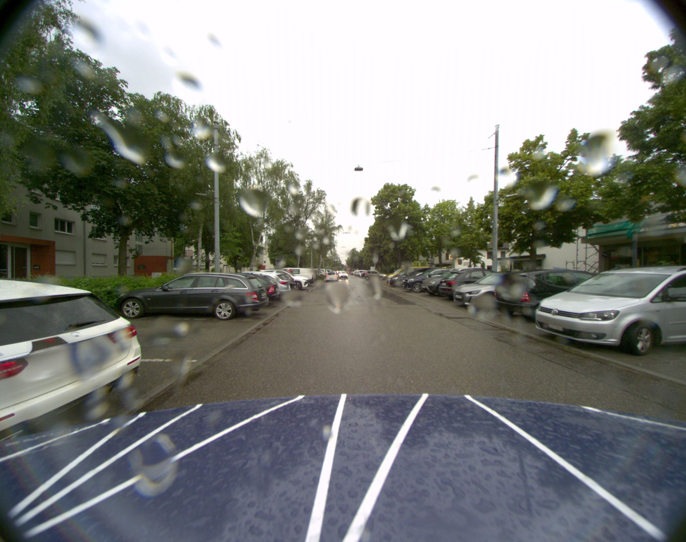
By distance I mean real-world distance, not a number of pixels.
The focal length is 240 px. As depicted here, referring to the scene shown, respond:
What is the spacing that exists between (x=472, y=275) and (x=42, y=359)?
14463 millimetres

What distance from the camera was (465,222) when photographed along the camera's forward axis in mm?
26956

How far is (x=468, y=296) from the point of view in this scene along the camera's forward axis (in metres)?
9.75

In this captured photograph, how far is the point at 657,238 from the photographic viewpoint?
15.1 meters

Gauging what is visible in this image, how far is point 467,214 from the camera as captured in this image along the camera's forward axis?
27807mm

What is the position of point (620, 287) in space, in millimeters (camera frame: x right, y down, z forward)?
(6681, 332, 5830)

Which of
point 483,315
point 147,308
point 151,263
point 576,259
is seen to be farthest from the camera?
point 151,263

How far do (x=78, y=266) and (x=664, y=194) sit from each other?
1601 inches

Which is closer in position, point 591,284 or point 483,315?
point 591,284

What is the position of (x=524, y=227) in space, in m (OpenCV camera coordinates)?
(12.63, -3.21, 16.84)

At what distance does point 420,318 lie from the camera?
8689mm

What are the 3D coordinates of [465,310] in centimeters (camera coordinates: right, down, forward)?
(510, 156, 1013)

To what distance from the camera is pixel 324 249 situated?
37633 mm

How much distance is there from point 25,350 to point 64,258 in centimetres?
2816

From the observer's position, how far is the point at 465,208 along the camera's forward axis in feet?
91.8

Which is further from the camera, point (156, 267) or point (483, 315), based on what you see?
point (156, 267)

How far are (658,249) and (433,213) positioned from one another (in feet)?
70.0

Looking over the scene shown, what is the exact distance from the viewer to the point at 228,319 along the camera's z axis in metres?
7.39

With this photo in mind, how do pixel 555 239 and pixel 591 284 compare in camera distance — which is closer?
pixel 591 284

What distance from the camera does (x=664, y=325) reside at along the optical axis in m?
4.41

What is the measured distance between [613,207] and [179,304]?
19.5 metres

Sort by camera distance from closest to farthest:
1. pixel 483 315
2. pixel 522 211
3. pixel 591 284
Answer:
pixel 591 284, pixel 483 315, pixel 522 211

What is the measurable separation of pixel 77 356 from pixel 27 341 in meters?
0.37
